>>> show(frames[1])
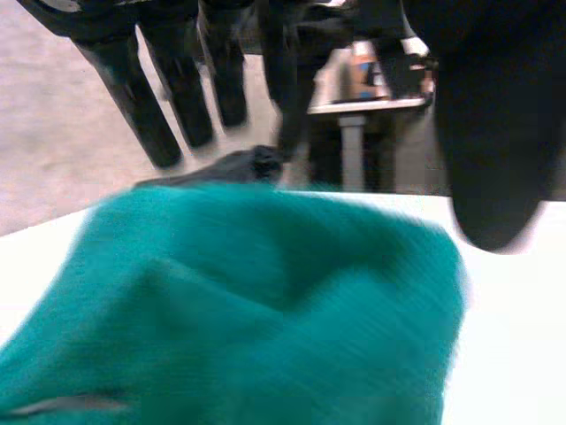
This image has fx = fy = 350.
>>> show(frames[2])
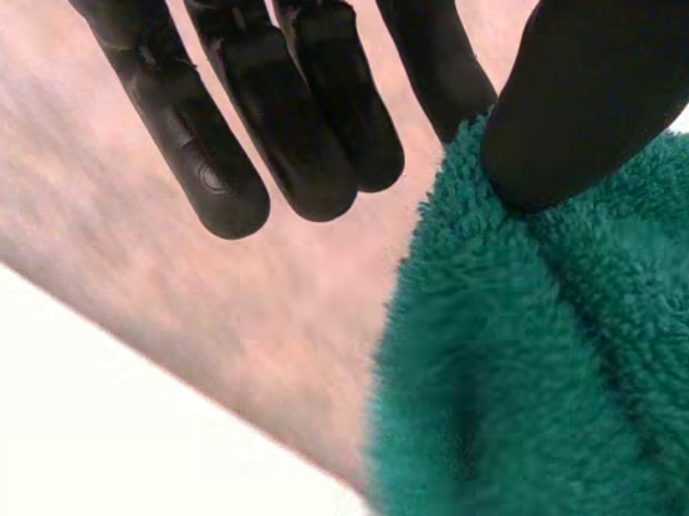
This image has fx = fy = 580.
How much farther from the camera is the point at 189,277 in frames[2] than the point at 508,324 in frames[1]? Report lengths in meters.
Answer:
0.174
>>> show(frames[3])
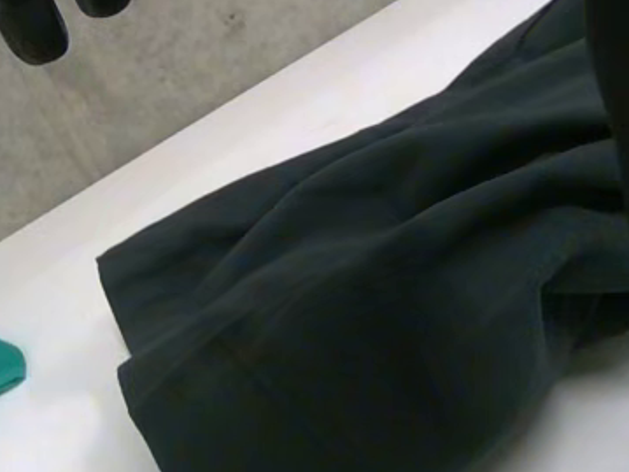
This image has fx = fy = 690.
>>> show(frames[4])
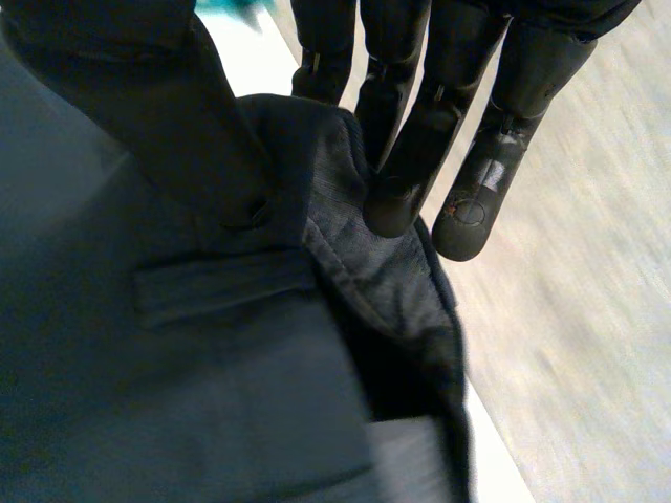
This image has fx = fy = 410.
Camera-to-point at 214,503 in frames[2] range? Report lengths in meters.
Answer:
0.456
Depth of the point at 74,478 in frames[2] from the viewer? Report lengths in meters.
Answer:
0.458
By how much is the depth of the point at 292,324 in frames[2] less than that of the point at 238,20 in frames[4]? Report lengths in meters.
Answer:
0.138
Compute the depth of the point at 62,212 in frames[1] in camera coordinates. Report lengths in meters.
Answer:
0.737
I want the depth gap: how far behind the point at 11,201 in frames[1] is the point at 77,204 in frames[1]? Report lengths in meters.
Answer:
0.117
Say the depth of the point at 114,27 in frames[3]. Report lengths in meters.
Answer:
0.675
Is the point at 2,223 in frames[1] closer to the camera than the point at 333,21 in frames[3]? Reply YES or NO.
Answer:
YES
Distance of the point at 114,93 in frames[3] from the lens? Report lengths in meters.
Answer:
0.688
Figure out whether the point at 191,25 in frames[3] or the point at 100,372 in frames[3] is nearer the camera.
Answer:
point at 100,372 in frames[3]
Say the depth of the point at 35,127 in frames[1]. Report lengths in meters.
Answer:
0.679
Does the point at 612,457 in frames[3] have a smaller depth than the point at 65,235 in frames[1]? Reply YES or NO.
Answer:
YES
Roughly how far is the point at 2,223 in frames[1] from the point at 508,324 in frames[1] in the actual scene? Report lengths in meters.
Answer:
0.798
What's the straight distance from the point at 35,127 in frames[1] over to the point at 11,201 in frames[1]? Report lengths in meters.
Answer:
0.153
